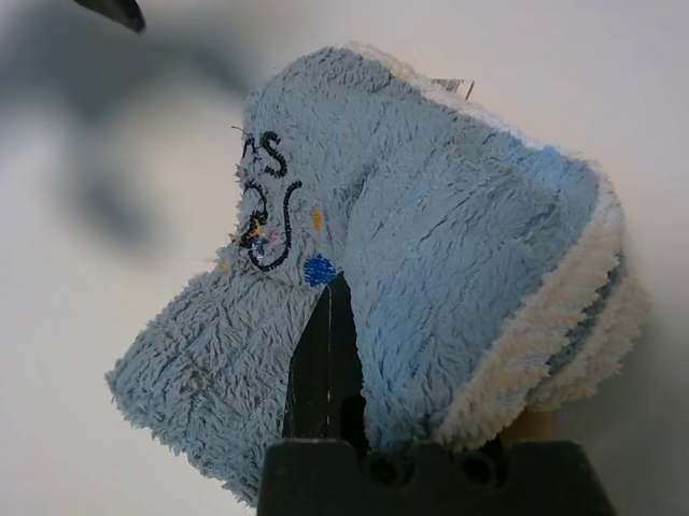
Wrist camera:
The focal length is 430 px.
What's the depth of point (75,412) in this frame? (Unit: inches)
6.0
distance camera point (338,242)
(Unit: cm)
12.7
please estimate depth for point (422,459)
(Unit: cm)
6.4
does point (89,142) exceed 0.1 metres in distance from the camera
yes
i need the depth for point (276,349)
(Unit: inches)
4.7
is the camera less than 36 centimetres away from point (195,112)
yes
